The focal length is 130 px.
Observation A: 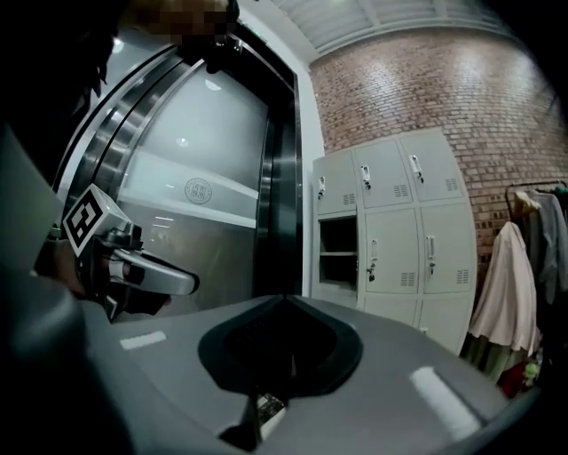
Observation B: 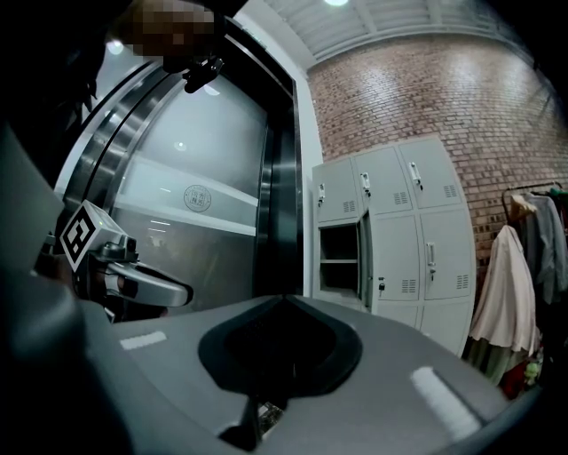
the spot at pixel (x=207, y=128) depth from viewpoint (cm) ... 58.2
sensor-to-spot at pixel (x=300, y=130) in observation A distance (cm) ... 90.5
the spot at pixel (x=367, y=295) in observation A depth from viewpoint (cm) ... 58.5
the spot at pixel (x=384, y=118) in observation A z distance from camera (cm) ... 98.7
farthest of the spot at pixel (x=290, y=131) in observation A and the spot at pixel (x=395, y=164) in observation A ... spot at pixel (x=290, y=131) in observation A
